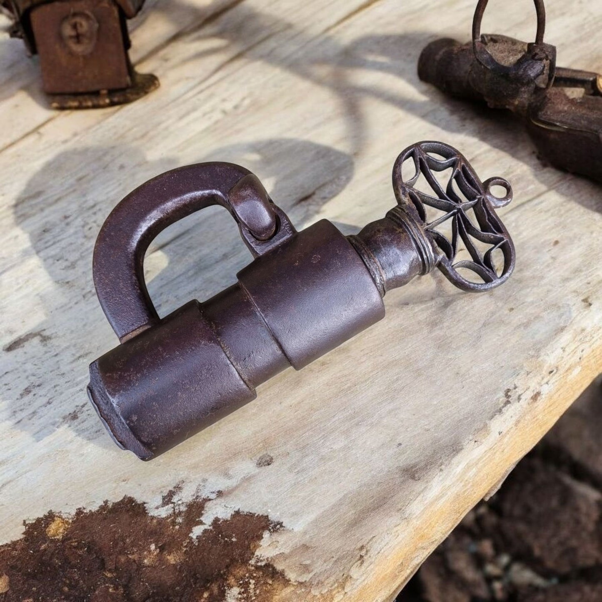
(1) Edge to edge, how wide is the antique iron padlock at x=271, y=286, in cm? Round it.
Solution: 7 centimetres
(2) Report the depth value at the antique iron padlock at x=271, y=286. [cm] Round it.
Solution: 33 centimetres
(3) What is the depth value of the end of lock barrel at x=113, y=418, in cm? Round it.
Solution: 33 centimetres
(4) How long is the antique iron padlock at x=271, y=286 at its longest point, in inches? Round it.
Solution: 6 inches
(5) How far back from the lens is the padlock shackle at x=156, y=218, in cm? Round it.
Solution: 35 centimetres
